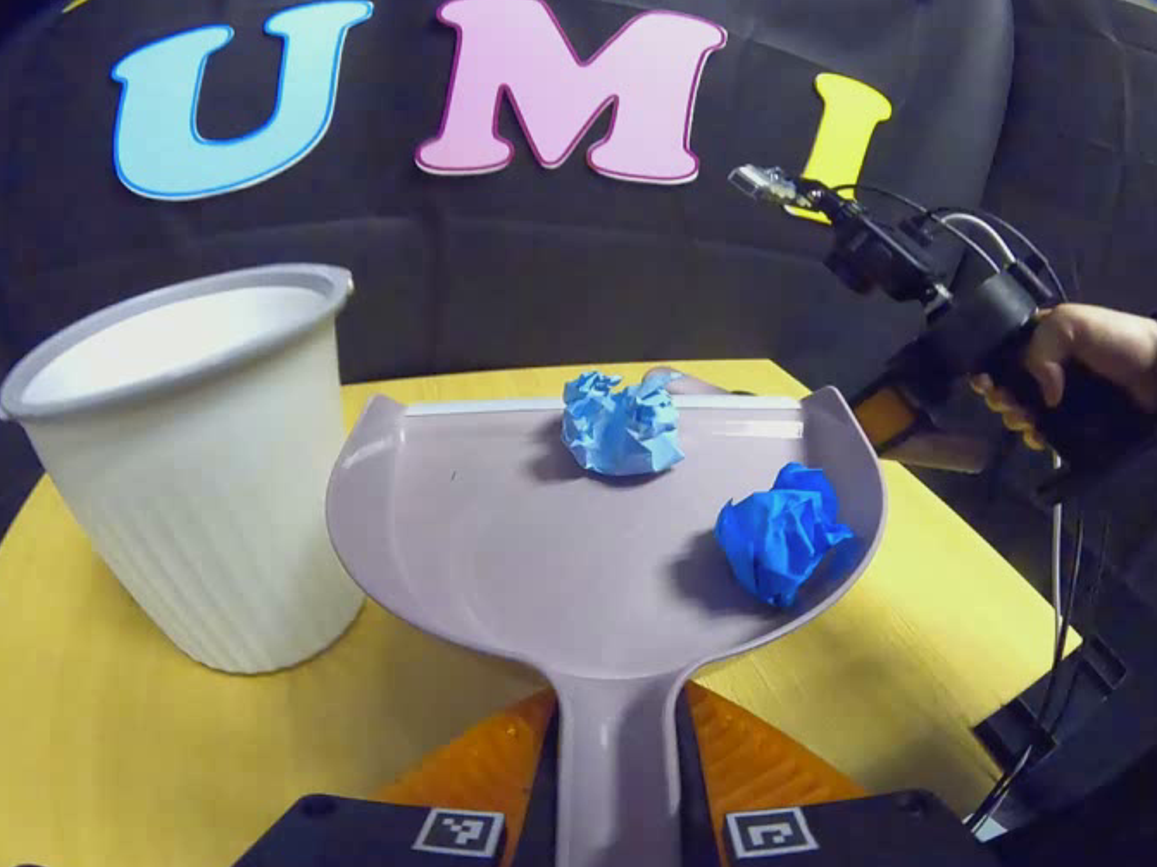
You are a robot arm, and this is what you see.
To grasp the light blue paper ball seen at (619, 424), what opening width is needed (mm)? Something like 39 millimetres.
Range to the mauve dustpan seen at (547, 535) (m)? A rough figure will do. About 0.18 metres.
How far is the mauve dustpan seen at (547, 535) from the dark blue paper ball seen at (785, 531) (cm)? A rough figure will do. Roughly 8 centimetres in a straight line.
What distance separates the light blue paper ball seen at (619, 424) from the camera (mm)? About 186 millimetres.
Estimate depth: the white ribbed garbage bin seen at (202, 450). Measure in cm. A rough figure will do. Looks like 15 centimetres.
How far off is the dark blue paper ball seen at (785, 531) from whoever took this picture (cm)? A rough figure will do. Close to 15 centimetres.
